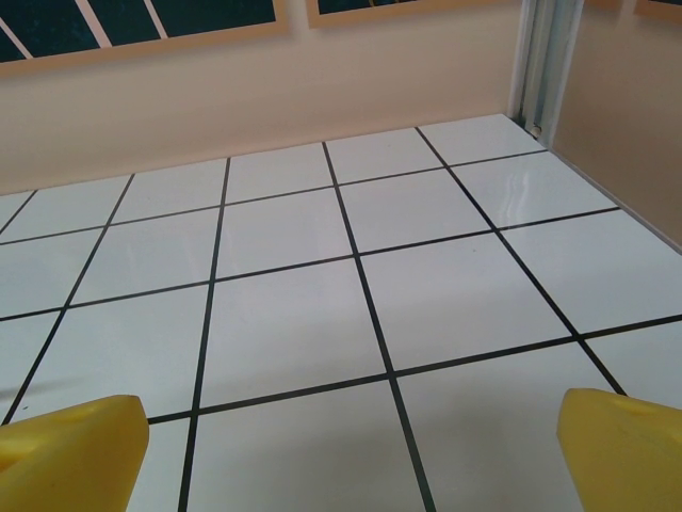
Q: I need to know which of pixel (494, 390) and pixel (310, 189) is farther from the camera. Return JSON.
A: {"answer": "pixel (310, 189)"}
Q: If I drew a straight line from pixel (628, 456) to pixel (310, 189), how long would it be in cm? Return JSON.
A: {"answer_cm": 32.4}
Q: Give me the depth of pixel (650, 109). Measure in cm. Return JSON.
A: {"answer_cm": 33.3}
